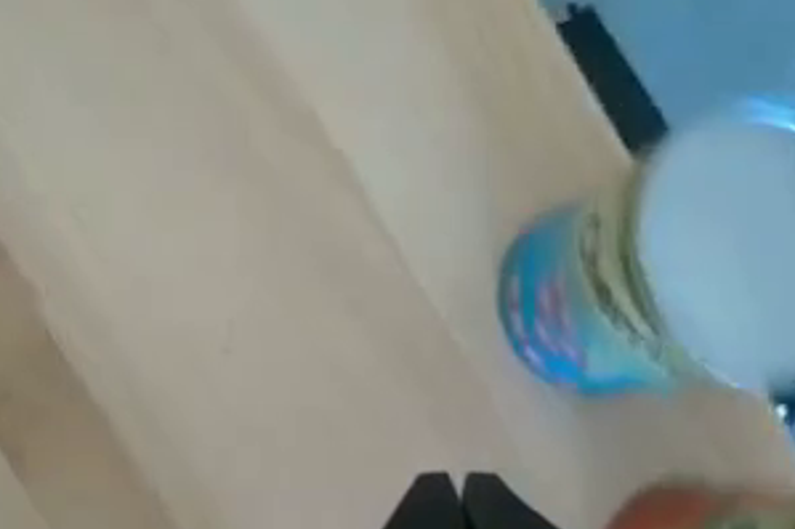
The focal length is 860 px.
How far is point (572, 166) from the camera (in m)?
0.29
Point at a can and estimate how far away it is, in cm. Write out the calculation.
Pixel: (644, 307)
Opposite edges: (691, 128), (691, 381)
Size in the image = 381 - 128 = 253 px
Physical size ≈ 5.9 cm
Distance = focal length · physical size / size in the image = 860 · 5.9 / 253 = 20.1 cm
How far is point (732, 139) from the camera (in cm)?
20.1
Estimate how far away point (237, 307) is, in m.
0.27
